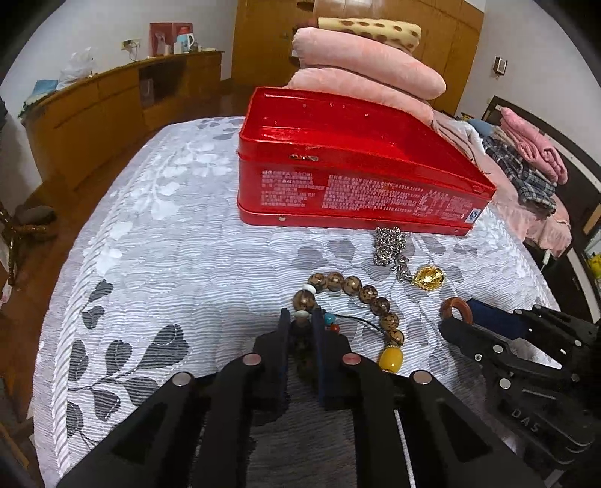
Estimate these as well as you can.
Find the difference in distance from the camera, the spot at (221, 264) versus the spot at (184, 438).
(A) 5.2 centimeters (B) 34.6 centimeters (C) 18.4 centimeters (D) 9.8 centimeters
D
Find the difference in distance from the camera, the spot at (231, 94) versus the spot at (481, 300).
(A) 213.5 centimeters (B) 416.9 centimeters (C) 56.0 centimeters (D) 109.3 centimeters
A
Find the difference in distance from the camera, the spot at (470, 195) versus the spot at (215, 321).
(A) 4.6 centimeters (B) 21.6 centimeters (C) 46.8 centimeters (D) 9.9 centimeters
A
Give the depth of the spot at (249, 200) relative to the camera.
(A) 1.6 centimeters (B) 3.4 centimeters (C) 15.4 centimeters (D) 7.2 centimeters
C
